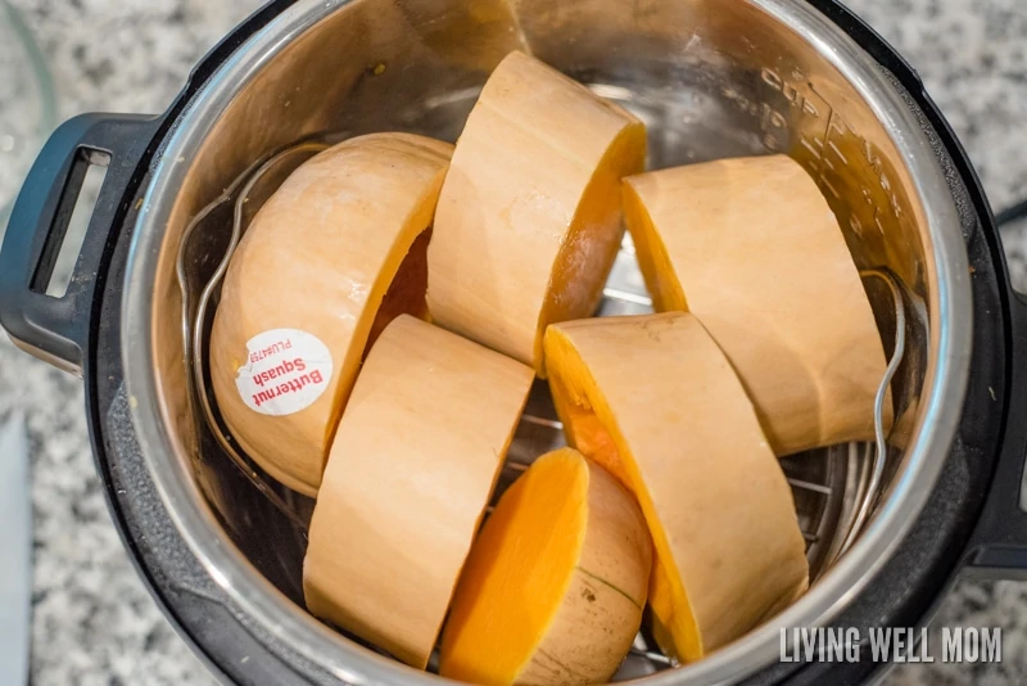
[request] Can u tell how long the metal trivet is
Round it.
[reply] 22 centimeters.
[request] real length of the butternut squash slice @ (321, 293)? Round it.
[reply] 10 centimeters.
[request] Give your best guess for how wide the produce sticker is. Round it.
[reply] 3 centimeters.
[request] Measure how far the butternut squash slice @ (321, 293) and the metal trivet @ (809, 475) are from each other. Round it.
[reply] 16 centimeters.
